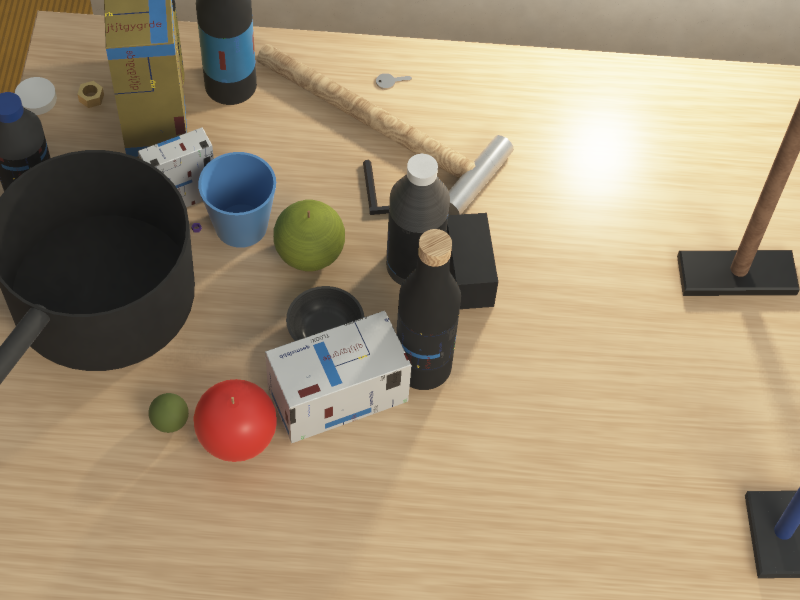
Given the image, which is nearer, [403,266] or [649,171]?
[403,266]

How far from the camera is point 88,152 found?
1.598 m

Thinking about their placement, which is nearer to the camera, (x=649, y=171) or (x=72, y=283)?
(x=72, y=283)

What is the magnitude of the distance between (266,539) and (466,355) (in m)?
0.288

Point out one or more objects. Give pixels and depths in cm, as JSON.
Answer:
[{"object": "cup", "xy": [238, 193], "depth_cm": 169.2}, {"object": "box", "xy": [473, 260], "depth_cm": 162.2}]

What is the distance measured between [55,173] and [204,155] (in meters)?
0.155

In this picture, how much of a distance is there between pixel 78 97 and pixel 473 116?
1.479ft

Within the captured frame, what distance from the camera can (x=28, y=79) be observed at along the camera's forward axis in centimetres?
177.3

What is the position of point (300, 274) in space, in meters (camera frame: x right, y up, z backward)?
(-0.107, 0.027, -1.666)

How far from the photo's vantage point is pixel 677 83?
182.1 cm

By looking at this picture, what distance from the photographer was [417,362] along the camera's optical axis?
5.090 ft

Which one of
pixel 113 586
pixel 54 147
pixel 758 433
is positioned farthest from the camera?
pixel 54 147

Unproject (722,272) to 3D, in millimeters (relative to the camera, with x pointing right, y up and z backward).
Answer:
(346, 30, -1669)

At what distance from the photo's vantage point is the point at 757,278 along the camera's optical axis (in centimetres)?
166.7

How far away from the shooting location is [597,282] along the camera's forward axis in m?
1.675

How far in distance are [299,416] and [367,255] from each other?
23.8 cm

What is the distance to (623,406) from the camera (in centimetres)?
159.8

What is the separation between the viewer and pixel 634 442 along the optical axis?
157.7cm
